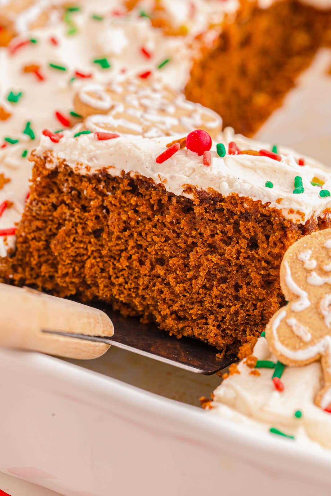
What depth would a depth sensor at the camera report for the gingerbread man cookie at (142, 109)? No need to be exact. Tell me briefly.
Estimated at 261 mm.
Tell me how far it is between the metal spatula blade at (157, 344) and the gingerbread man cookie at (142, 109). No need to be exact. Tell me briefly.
Looks like 77 mm.
